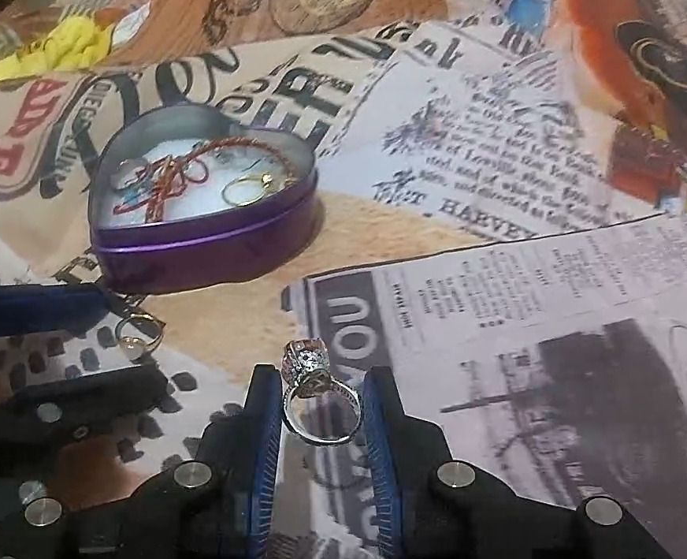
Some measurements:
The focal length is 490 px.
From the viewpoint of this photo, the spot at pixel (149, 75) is 29.8 cm away.
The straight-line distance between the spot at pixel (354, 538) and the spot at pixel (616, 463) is 9.6 cm.
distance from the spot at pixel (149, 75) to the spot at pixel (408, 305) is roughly 24.6 cm
